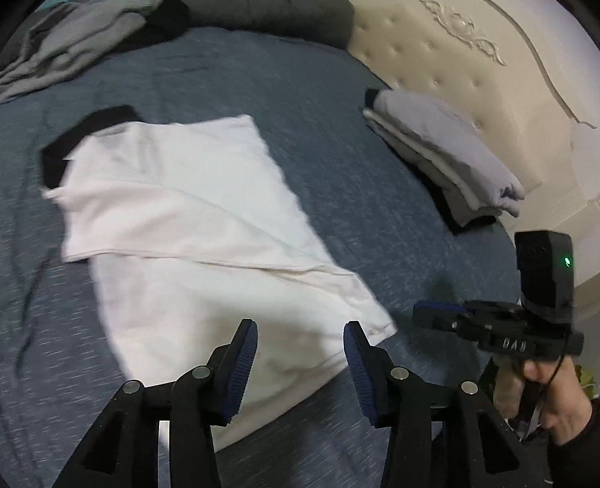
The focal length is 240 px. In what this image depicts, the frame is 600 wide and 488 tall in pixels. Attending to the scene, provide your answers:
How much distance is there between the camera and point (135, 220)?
0.615 feet

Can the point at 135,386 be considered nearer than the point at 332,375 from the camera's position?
Yes

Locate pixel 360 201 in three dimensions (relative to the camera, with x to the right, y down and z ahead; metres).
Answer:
(0.081, -0.057, 0.317)

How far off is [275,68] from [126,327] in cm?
55.5

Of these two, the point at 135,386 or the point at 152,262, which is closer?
the point at 135,386

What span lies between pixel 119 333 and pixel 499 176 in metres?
0.524

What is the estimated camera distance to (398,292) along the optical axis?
0.268 metres

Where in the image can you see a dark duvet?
[267, 10]

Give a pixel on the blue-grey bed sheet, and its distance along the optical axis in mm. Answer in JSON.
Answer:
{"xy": [330, 121], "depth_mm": 398}

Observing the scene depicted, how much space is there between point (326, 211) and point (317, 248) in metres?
0.054

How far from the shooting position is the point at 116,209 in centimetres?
18.4

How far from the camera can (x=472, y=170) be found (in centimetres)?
31.5

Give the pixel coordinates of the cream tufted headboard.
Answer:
[476, 61]

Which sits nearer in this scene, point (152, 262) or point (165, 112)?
point (152, 262)

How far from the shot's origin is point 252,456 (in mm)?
148

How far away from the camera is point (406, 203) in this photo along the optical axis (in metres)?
0.362

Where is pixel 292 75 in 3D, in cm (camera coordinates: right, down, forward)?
(-1.6, -37.9, 45.1)

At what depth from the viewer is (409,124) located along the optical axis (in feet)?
1.216

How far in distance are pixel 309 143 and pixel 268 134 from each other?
6.2cm

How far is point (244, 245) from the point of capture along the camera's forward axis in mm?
219

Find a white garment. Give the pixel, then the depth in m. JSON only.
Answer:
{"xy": [188, 212], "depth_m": 0.205}
